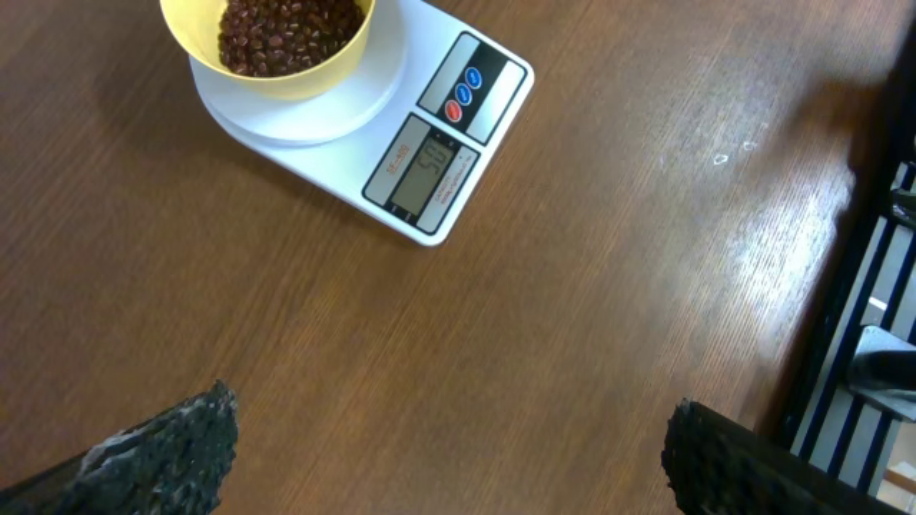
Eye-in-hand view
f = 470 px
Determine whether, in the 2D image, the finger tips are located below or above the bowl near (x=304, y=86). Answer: Below.
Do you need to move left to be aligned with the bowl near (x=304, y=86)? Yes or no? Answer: Yes.
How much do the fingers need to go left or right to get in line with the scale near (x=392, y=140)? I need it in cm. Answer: Left by 4.4 cm.
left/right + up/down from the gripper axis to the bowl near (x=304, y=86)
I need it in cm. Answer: Left by 8.9 cm / up by 4.4 cm.
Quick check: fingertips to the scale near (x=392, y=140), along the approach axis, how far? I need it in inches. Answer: Approx. 9.6 in.
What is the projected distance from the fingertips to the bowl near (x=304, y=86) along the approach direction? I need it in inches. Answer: Approx. 8.4 in.
